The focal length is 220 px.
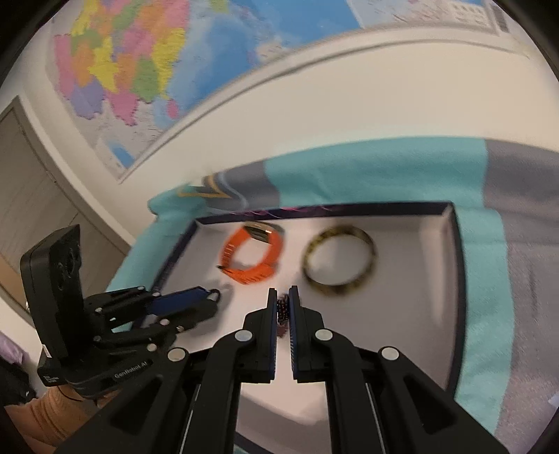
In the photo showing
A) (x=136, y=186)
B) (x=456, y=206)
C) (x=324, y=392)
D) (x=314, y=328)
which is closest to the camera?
(x=314, y=328)

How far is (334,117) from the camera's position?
18.6cm

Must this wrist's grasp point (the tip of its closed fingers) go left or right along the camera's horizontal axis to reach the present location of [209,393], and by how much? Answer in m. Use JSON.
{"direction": "left", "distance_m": 0.021}

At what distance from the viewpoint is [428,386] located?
4.3cm

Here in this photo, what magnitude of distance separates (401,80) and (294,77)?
0.335ft

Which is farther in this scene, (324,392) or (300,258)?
(300,258)

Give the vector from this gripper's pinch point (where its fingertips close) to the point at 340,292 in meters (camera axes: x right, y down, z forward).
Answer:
(0.042, -0.001, 0.017)

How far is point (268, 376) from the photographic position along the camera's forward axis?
0.205ft

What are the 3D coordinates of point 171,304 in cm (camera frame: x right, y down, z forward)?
(-9.6, 5.6, 16.8)

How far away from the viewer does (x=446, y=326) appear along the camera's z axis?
0.095 metres

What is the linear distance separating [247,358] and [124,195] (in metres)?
0.843

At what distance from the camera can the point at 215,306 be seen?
174 millimetres

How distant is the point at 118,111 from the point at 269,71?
0.352 metres

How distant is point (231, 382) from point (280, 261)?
0.147 m

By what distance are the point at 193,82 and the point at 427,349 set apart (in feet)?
1.154

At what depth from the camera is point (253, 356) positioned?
0.068 meters

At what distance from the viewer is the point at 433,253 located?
129 mm

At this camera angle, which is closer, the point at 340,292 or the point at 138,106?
the point at 340,292

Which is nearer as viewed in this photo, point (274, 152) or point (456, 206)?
point (456, 206)

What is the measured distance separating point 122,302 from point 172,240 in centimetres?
21.1

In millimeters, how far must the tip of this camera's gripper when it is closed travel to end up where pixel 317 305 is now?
36

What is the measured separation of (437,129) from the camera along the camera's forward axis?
140 mm

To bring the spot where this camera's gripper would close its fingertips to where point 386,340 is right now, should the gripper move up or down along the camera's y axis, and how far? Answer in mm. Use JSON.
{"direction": "down", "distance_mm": 25}

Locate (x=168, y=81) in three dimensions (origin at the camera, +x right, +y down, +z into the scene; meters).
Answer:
(-0.155, -0.223, 0.207)

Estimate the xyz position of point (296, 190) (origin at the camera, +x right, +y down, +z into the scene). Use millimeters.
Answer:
(20, -64, 262)

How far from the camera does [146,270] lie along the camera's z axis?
13.16 inches

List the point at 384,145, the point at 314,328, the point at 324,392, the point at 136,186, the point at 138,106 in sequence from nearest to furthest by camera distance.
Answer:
1. the point at 314,328
2. the point at 324,392
3. the point at 384,145
4. the point at 138,106
5. the point at 136,186
